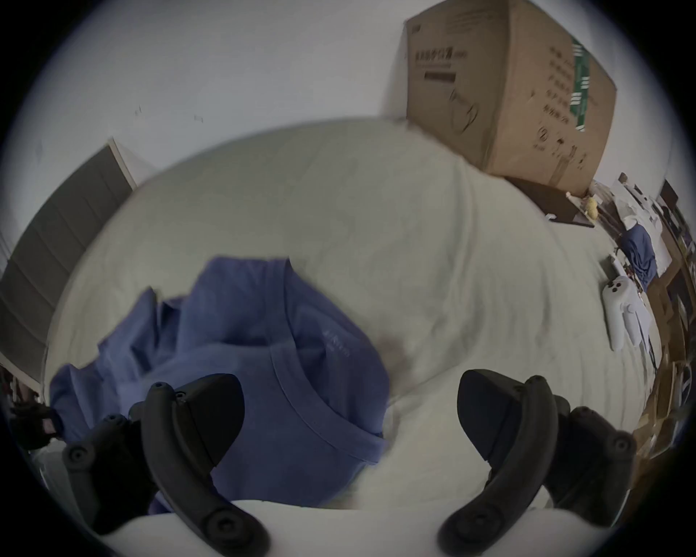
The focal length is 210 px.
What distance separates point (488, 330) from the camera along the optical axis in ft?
0.531

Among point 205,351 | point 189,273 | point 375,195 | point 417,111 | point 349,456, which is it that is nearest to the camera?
point 349,456

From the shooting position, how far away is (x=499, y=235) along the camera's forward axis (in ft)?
0.767

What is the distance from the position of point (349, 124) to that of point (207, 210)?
1.833 feet

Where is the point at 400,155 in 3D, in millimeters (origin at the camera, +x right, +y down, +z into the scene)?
(116, -271, 391)

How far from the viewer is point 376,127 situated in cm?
55.6

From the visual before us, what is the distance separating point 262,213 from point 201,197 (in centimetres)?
21.7

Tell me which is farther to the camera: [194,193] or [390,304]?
[194,193]

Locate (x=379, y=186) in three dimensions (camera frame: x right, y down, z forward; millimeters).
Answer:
(51, -149, 308)

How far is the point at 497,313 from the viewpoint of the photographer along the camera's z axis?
0.171m

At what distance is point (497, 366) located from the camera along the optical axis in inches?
5.57

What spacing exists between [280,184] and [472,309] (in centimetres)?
35.5

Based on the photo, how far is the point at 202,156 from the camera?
614 mm

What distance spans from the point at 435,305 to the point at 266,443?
184 mm

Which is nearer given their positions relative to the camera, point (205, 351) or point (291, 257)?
point (205, 351)

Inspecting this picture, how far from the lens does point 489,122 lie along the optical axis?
0.919ft

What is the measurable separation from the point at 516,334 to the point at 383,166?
1.148 ft

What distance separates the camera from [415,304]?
184 millimetres

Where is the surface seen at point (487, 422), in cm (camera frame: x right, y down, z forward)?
(5.5, 5.6, 5.6)

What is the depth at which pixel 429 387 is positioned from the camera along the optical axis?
14.0cm

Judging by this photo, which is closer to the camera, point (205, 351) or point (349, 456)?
point (349, 456)

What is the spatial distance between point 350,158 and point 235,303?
0.362 m

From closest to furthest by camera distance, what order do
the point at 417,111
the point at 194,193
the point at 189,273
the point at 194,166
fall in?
the point at 189,273
the point at 194,193
the point at 194,166
the point at 417,111
